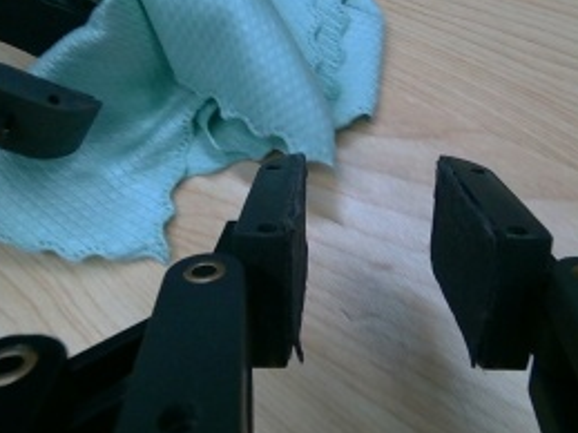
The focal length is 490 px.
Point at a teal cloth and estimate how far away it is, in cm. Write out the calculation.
Pixel: (222, 52)
Endpoints: (37, 64), (333, 131)
Span in the image = √((333 - 37)² + (131 - 64)²) = 303 px
Physical span ≈ 8.3 cm
Distance from the camera = focal length × physical span / span in the image = 490 × 8.3 / 303 = 13.4 cm
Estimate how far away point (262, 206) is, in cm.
8.0
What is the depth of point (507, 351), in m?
0.074
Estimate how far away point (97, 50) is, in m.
0.133
